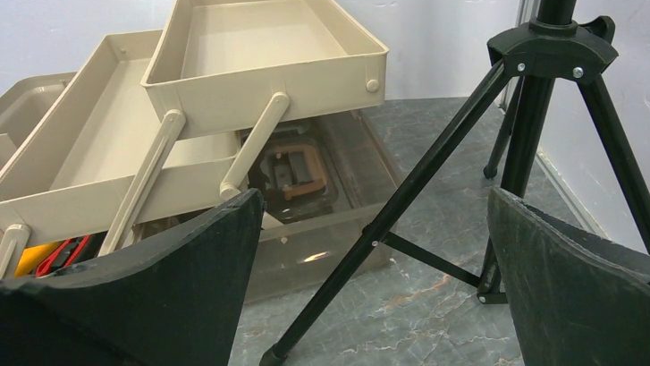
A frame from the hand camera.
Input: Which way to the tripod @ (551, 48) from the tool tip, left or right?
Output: right
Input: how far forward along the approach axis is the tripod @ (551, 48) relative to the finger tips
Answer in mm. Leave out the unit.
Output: 98
